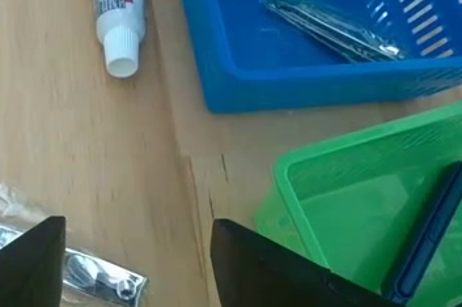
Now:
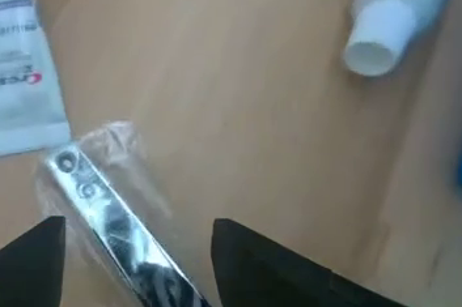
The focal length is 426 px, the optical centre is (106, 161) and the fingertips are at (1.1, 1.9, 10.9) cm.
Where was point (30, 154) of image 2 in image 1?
out of view
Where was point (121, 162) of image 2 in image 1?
[11, 211]
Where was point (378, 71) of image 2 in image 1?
[132, 71]
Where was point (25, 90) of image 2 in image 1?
out of view
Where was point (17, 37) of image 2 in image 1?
out of view
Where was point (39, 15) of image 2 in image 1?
out of view
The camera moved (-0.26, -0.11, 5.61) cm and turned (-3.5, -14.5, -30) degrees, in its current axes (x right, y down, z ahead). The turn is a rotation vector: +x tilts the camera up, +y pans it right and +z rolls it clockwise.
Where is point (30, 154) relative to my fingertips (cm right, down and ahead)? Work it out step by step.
In image 1: out of view, so can't triangulate
Depth by eye ≈ 13.9 cm
Right of the camera = (x - centre x) * depth / focal length = (30 - 106) * 13.9 / 426 = -2.5 cm
Down from the camera = (y - centre y) * depth / focal length = (154 - 161) * 13.9 / 426 = -0.2 cm
Offset = (right, down, depth) - fingertips = (-2.5, -0.2, 13.9) - (1.1, 1.9, 10.9) = (-3.6, -2.1, 3.0) cm
Between the fingers? no
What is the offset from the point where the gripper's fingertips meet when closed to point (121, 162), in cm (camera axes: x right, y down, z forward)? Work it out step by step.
In image 1: (11, 211)
Lens distortion: small
With the camera's turn undone = (11, 211) rotated by (3.5, 14.5, 30) degrees = (111, 159)
Shift in x = 111 - 121 = -10 px
Pixels from centre = 111 - 106 = 5 px
Depth = (focal length * move right - pixels from centre * move ahead) / shift = (426 * (-0.26) - 5 * 5.61) / (-10) = (-110.76 - 28.05) / (-10) = -138.81 / (-10) = 13.9 cm
Right of the camera = (x - centre x) * depth / focal length = (121 - 106) * 13.9 / 426 = 0.5 cm
Down from the camera = (y - centre y) * depth / focal length = (162 - 161) * 13.9 / 426 = 0.0 cm
Offset = (right, down, depth) - fingertips = (0.5, 0.0, 13.9) - (1.1, 1.9, 10.9) = (-0.6, -1.9, 3.0) cm
Between the fingers? no
